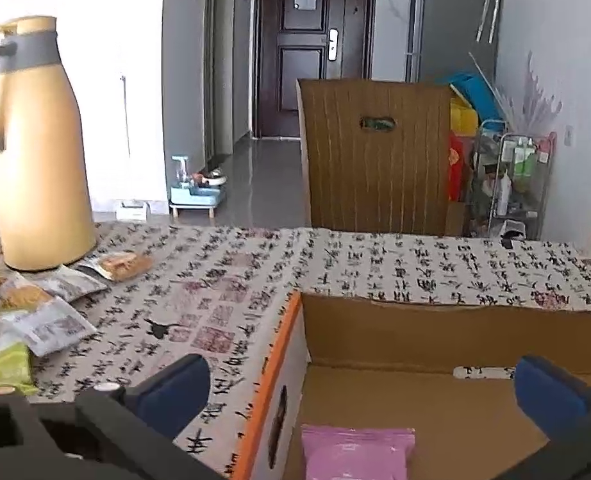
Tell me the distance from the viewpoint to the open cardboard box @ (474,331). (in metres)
0.36
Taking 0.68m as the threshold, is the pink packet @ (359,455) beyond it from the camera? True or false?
False
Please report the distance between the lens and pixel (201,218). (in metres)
2.79
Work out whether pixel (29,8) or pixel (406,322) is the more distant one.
pixel (29,8)
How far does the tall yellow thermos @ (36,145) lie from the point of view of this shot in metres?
0.51
